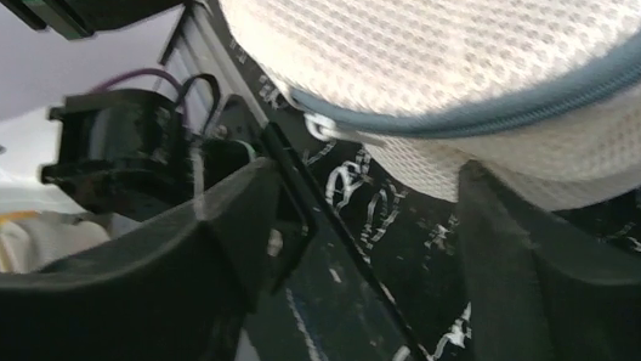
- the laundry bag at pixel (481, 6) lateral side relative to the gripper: right
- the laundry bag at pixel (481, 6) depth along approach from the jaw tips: 22mm
